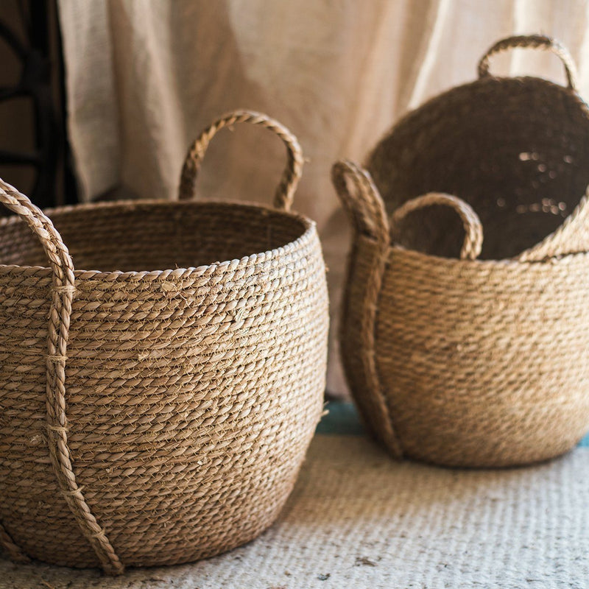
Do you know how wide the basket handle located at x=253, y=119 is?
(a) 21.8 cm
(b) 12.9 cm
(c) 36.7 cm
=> b
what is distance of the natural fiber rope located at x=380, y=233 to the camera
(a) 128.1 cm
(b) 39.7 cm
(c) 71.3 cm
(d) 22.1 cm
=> a
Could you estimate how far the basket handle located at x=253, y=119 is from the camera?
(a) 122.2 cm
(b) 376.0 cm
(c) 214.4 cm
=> a
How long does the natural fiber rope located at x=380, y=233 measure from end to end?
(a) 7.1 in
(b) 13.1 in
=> b
